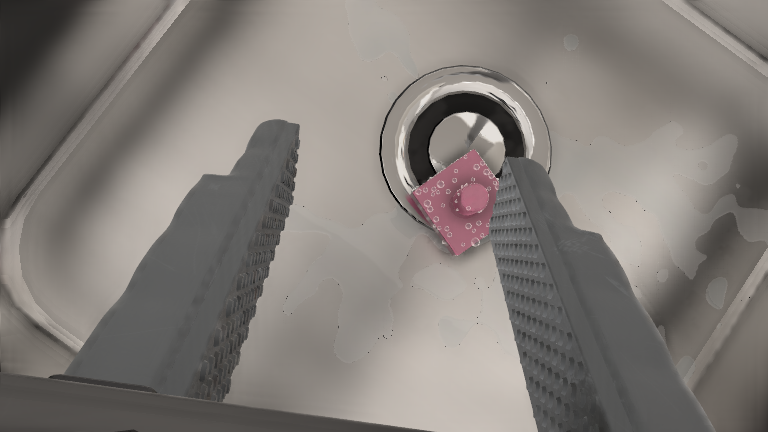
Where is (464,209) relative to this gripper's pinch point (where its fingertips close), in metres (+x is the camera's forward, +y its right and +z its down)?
(0.145, 0.035, 0.007)

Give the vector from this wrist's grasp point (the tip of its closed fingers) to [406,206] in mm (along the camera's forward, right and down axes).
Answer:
(172, 8, 6)

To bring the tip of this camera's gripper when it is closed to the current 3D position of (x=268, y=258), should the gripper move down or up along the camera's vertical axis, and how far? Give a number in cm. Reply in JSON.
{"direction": "down", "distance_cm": 2.0}

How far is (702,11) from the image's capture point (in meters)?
0.398

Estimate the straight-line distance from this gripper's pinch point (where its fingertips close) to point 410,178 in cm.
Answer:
17.5

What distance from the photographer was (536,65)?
1.290 ft

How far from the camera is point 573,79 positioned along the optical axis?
394 mm

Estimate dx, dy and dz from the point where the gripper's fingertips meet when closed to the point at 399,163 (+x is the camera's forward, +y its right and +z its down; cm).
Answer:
(17.4, 0.4, -1.7)

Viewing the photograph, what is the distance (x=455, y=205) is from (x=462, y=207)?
0.040ft

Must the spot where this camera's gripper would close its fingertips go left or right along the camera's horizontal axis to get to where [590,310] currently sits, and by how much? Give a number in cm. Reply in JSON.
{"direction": "right", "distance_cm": 3.3}

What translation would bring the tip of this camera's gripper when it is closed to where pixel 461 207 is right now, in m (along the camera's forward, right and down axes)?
(0.147, 0.034, 0.006)

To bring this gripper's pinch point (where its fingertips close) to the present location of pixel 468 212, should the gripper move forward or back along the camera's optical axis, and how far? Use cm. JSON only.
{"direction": "forward", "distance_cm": 14.8}

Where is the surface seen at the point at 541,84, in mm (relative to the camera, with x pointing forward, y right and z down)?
(391, 84, -70)

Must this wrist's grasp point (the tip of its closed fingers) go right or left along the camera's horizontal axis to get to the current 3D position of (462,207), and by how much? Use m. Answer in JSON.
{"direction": "right", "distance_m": 0.034}

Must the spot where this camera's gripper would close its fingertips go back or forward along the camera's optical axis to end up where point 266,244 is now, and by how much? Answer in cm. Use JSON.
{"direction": "back", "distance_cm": 5.2}

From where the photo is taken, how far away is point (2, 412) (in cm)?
7.2

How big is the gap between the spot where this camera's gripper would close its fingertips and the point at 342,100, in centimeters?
18.4

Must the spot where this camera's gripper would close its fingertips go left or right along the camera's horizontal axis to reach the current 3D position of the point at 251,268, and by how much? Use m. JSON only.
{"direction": "left", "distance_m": 0.029}
